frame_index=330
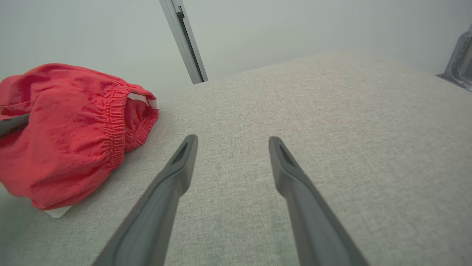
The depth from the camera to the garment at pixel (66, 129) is 17.8 cm.
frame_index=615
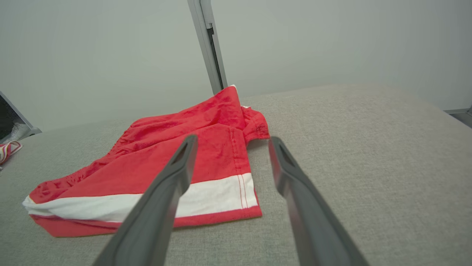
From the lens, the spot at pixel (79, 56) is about 66.4 cm away.
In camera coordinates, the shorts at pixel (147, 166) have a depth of 22.9 cm.
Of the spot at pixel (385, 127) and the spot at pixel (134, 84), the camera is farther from the spot at pixel (134, 84).
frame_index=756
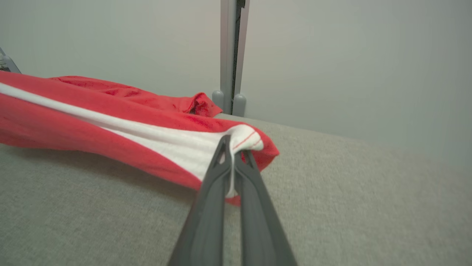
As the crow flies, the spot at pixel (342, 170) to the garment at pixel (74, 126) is 27.4 cm.
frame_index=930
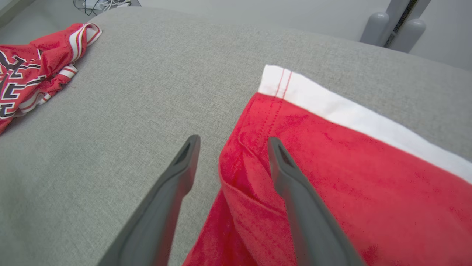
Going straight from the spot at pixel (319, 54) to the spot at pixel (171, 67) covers 18.9 cm.
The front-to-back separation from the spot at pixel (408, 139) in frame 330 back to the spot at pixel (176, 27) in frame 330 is 41.9 cm.
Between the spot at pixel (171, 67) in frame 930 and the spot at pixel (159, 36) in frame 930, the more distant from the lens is the spot at pixel (159, 36) in frame 930.
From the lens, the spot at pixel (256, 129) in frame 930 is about 12.0 cm away.
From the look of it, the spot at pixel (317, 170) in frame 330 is 16.6 cm from the camera.
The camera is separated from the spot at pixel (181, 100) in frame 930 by 21.2 cm.
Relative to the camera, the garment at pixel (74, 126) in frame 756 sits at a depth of 13.8 cm.
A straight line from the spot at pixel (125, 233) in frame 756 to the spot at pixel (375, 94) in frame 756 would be 56.9 cm long.
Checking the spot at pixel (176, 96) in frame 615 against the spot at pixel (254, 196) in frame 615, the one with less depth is the spot at pixel (254, 196) in frame 615.
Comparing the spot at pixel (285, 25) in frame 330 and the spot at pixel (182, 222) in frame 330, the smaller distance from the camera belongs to the spot at pixel (182, 222) in frame 330.
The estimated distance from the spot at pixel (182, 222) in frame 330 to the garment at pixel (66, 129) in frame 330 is 15.1 cm.
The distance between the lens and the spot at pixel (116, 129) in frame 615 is 40.4 cm.
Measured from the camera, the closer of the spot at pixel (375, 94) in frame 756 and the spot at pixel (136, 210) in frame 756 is the spot at pixel (136, 210) in frame 756.
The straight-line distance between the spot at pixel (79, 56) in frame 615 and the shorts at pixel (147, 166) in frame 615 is 72.5 cm.
